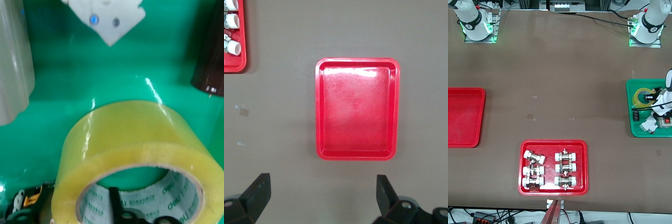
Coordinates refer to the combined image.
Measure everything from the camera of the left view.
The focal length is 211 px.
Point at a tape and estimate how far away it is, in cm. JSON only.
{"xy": [135, 135], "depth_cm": 11.3}
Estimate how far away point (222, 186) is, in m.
0.12
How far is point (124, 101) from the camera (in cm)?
14.8
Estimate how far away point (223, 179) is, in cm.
12.0
